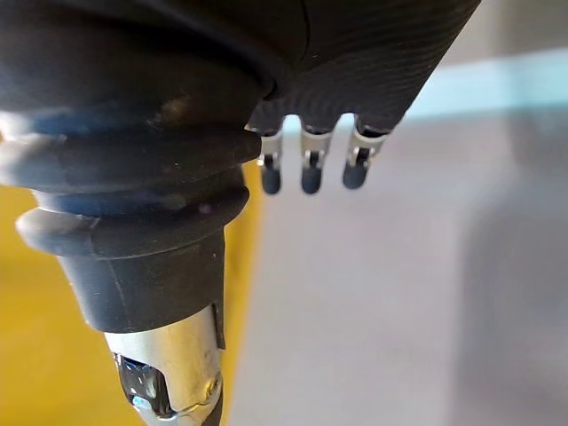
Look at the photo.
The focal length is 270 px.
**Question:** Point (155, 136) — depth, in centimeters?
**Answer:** Approx. 4.9 cm

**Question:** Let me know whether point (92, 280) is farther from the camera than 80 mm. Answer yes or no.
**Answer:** No

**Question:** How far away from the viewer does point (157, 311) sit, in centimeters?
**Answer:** Approx. 6.8 cm

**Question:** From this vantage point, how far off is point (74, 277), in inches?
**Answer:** Approx. 2.5 in

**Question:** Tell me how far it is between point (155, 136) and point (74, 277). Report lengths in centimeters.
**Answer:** Approx. 4.1 cm

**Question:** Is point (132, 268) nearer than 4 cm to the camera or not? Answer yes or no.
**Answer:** No

